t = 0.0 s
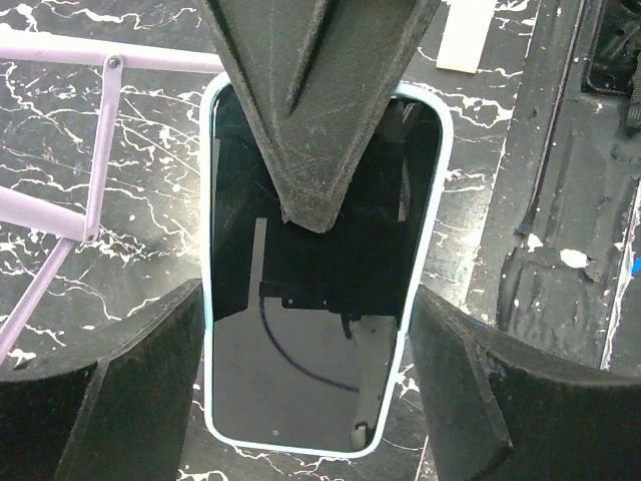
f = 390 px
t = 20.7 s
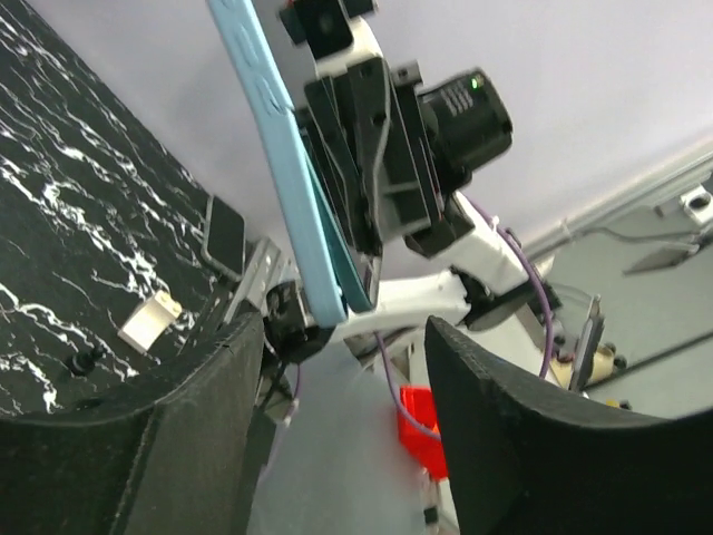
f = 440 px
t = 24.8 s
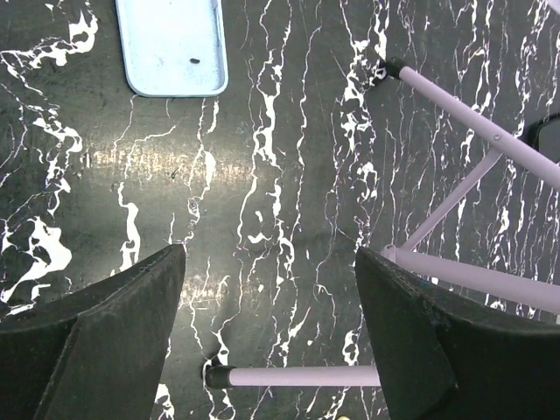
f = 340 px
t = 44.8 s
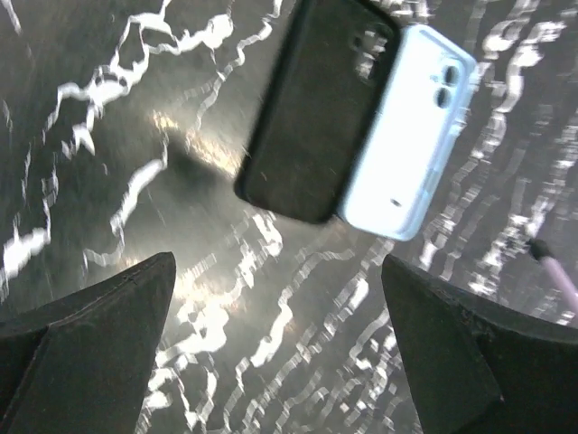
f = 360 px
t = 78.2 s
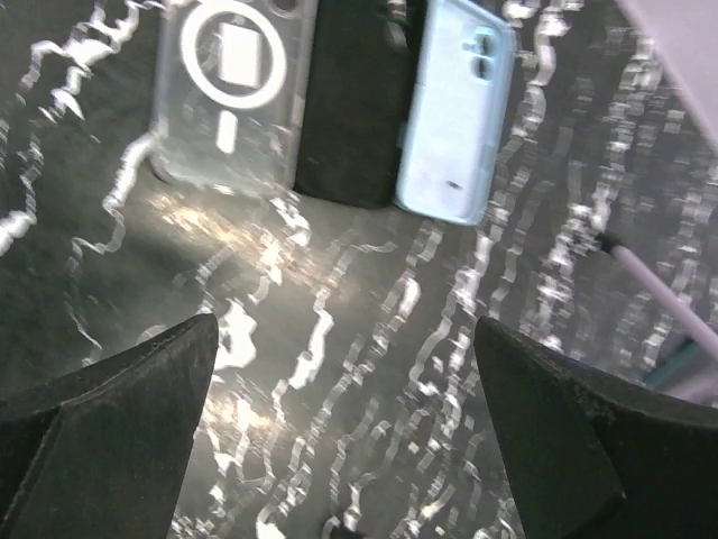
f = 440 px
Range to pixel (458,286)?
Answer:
34.5 cm
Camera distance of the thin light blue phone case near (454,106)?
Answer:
31.7 cm
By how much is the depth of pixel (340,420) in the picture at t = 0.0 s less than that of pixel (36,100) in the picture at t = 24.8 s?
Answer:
6.4 cm
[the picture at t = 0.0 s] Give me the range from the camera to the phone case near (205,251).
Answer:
13.2 cm
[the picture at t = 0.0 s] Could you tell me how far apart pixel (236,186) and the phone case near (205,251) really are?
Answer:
2.5 cm
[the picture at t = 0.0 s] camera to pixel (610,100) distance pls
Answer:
29.5 cm
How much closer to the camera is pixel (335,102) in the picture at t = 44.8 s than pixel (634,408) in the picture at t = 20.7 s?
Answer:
224.6 cm
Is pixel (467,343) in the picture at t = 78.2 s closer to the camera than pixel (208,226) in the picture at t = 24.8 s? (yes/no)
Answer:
no
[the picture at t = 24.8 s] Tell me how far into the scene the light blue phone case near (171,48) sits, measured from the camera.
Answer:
25.7 cm
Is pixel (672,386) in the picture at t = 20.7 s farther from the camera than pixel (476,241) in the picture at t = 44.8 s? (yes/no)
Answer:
yes
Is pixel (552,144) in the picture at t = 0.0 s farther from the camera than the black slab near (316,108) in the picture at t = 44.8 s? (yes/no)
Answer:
yes
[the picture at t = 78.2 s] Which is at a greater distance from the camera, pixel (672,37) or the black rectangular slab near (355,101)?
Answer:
pixel (672,37)
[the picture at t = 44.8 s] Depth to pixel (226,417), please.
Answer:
28.0 cm
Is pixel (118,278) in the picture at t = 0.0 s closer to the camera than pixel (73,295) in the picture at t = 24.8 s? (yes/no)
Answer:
no
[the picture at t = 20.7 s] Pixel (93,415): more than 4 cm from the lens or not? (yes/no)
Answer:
yes
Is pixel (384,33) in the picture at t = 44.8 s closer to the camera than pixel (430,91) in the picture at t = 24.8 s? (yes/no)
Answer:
yes
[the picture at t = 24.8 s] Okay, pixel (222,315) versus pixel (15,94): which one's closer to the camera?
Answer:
pixel (15,94)
